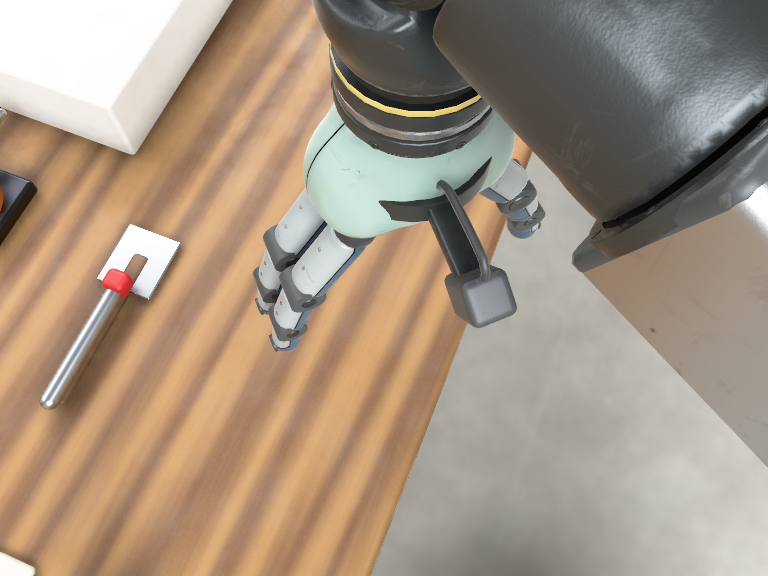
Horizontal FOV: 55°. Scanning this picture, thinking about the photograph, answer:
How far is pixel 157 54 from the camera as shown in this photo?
79.3cm

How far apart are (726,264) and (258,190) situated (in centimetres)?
69.4

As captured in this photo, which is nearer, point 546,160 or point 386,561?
point 546,160

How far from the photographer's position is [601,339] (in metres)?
1.547

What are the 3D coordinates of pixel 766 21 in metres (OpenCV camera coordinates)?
(0.077, -0.054, 0.149)

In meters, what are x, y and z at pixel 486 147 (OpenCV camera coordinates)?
(0.039, -0.053, 0.279)

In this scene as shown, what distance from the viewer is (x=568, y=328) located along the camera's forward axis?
155.6cm

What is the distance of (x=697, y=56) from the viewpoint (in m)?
0.149

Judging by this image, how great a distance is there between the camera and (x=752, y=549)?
1384mm

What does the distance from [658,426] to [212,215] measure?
1.063m

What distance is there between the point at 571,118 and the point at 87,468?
64.9 centimetres

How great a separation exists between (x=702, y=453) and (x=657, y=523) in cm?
17.1

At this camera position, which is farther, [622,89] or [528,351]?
[528,351]

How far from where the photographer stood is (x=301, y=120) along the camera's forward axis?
846mm

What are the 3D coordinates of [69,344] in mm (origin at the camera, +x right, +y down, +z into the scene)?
(-315, 57, 737)

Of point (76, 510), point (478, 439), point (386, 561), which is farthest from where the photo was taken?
point (478, 439)

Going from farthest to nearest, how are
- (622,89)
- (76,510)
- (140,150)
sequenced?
1. (140,150)
2. (76,510)
3. (622,89)

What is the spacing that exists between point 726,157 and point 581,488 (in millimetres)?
1381

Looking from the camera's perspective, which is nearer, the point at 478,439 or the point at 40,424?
the point at 40,424

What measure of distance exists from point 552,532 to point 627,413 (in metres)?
0.286

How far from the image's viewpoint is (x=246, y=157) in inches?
32.50

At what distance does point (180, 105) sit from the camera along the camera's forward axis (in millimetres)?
853

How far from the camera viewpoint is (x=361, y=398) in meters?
0.717
